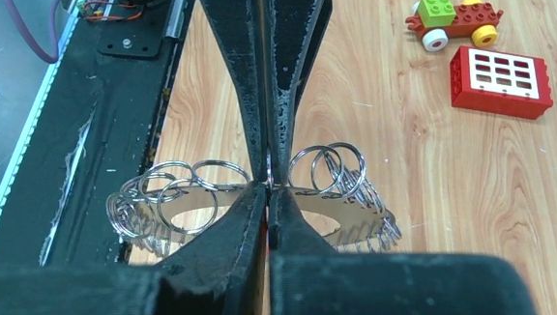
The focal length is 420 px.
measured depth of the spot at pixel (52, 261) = 37 centimetres
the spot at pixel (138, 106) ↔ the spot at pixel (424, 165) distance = 31 centimetres
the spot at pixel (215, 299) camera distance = 5 centimetres
